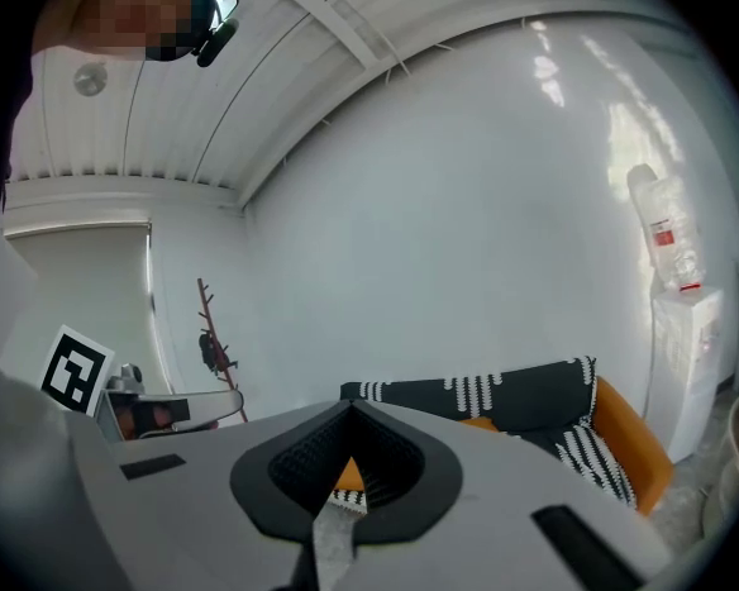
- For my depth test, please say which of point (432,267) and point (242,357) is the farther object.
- Point (242,357).
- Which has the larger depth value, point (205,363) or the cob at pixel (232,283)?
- Cob not found.
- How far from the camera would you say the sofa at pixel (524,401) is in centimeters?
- Around 69.6 cm.
